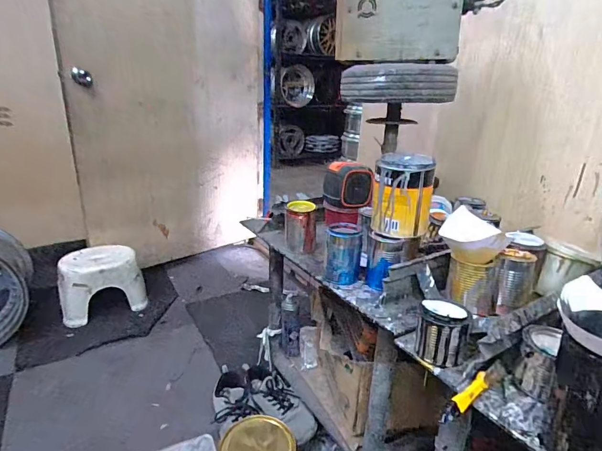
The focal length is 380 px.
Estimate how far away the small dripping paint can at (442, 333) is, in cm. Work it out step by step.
Endpoints: (442, 299), (442, 368)
Real size ≈ 10.2 cm
Size in the image = 368 − 299 = 69 px
Distance = focal length × real size / size in the image = 380 × 10.2 / 69 = 56.2 cm
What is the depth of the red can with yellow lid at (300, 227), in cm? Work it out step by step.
Endpoints: (300, 200), (299, 254)
Real size ≈ 12.5 cm
Size in the image = √((300 − 299)² + (254 − 200)²) = 54 px
Distance = focal length × real size / size in the image = 380 × 12.5 / 54 = 88.0 cm
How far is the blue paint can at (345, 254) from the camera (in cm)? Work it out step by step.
Endpoints: (344, 222), (341, 285)
Real size ≈ 12.3 cm
Size in the image = √((344 − 341)² + (285 − 222)²) = 63 px
Distance = focal length × real size / size in the image = 380 × 12.3 / 63 = 74.2 cm
